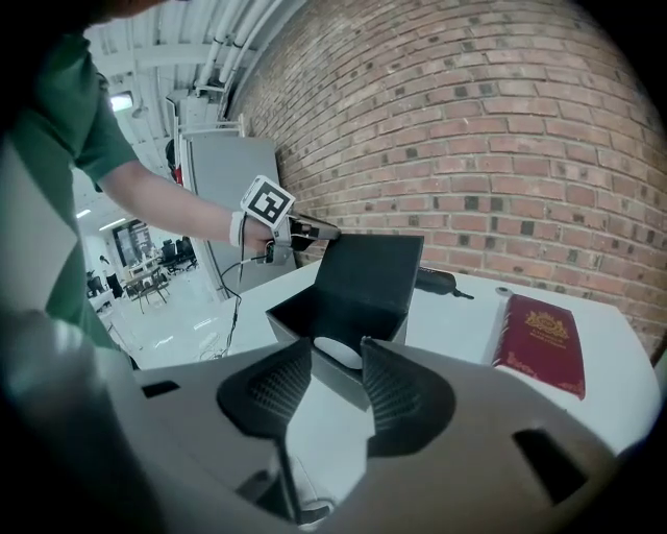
Report the depth value at the box located at x=302, y=324. Round it. Reply in plain English.
Answer: It's about 0.30 m away.
Are the camera and point x=319, y=407 separated by more than 0.4 m?
Answer: no
What is the depth value of point x=354, y=406? Round it. Reply in plain English.
Answer: Roughly 0.17 m.
For this image, is the camera closer to point x=348, y=243 or not, when compared with point x=243, y=192?
Answer: yes
At what distance from the camera does point x=472, y=256 appear? Round it. Reply in plain English.
Answer: The depth is 0.42 m.
Checking: how far is point x=223, y=172 from my camera right now? Round it. Reply in plain English.
Answer: I'd estimate 0.67 m.
